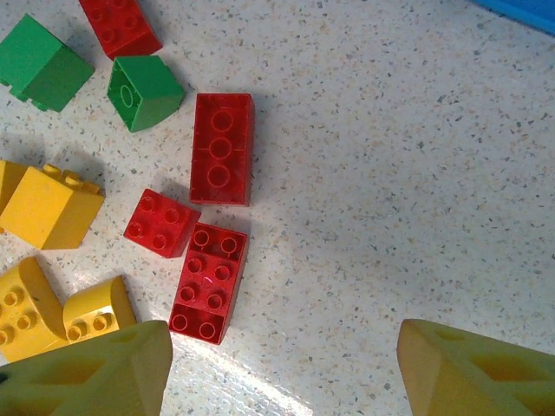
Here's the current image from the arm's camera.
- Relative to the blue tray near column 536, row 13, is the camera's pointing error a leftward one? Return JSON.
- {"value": "yes"}
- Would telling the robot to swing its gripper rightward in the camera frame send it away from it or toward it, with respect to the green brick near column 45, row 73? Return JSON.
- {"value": "away from it"}
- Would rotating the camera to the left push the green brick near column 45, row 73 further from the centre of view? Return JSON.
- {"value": "no"}
